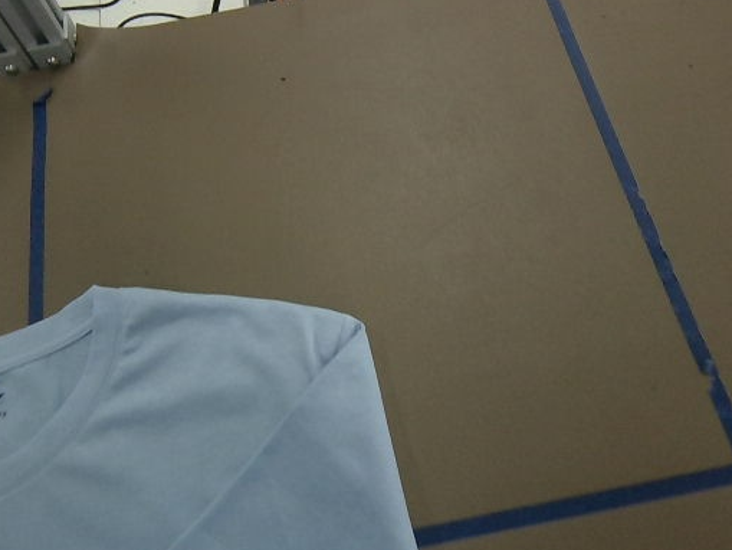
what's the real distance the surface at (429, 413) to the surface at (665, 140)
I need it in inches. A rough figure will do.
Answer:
About 10 in.
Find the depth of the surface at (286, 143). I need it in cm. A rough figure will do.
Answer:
Roughly 47 cm.
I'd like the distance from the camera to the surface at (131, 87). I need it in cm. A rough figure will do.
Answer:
It's roughly 49 cm from the lens.
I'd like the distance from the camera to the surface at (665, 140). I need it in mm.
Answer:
Roughly 461 mm from the viewpoint.
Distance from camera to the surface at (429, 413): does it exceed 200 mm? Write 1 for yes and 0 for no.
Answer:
1
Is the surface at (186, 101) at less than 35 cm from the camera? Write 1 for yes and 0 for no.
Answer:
0
